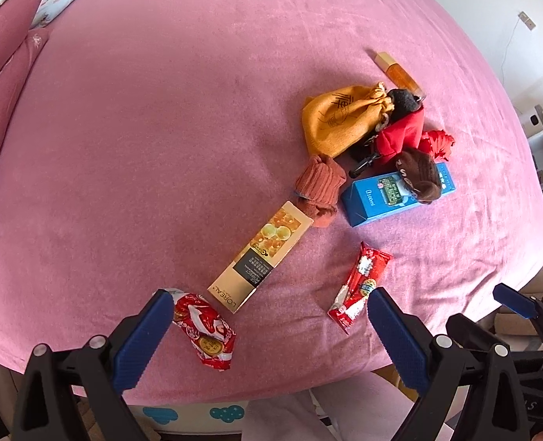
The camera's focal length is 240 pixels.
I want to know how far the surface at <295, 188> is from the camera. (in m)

approx. 0.268 m

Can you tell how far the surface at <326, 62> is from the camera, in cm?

approx. 34.4 cm

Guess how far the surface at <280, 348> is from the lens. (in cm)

approx. 24.4 cm

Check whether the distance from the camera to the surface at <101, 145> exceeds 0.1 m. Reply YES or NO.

YES

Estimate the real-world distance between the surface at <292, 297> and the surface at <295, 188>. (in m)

approx. 0.122 m

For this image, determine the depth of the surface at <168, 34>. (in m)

approx. 0.323 m

